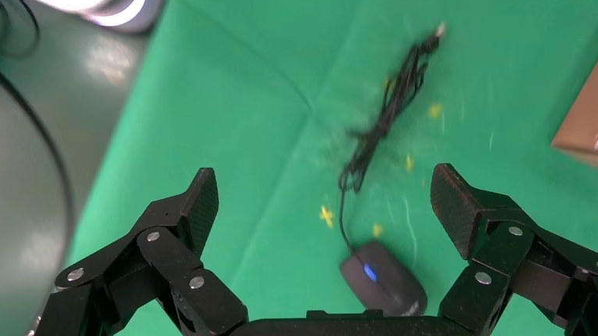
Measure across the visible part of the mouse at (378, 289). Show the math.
Physical size ≈ 5.9 cm
Edge pixels: (363, 305), (404, 266)
Apparent size = √((404 − 363)² + (305 − 266)²) = 57 px
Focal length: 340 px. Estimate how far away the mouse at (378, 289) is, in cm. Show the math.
Depth = focal length × physical size ÷ apparent size = 340 × 5.9 ÷ 57 = 35.2 cm
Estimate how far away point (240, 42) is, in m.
0.304
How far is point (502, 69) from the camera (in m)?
0.335
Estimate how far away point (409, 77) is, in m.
0.326
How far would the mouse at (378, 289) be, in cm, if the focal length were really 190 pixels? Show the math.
Depth = focal length × physical size ÷ apparent size = 190 × 5.9 ÷ 57 = 19.7 cm
